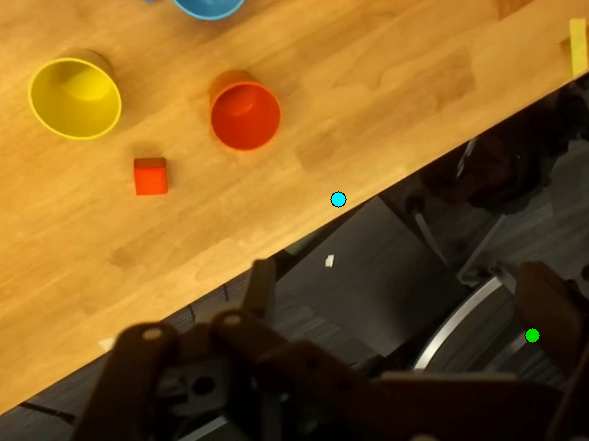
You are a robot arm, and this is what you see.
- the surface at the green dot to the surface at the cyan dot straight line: 0.528 m
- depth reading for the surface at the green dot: 0.147 m
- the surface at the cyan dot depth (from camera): 0.669 m
